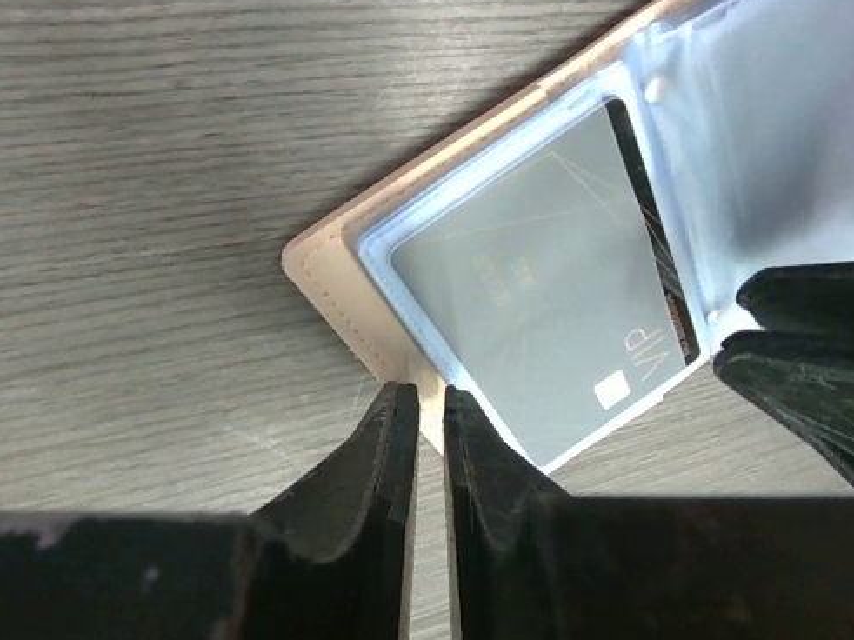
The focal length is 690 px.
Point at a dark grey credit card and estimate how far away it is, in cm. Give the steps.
Pixel: (543, 277)
Opposite edges: (461, 361), (662, 227)
Size in the image = sqrt((662 - 461)^2 + (361 - 227)^2) = 242 px
True size: about 5.5 cm
Depth = focal length * true size / size in the image = 690 * 5.5 / 242 = 15.7 cm
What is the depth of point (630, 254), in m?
0.156
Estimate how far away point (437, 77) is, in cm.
12.0
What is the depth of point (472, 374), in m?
0.158
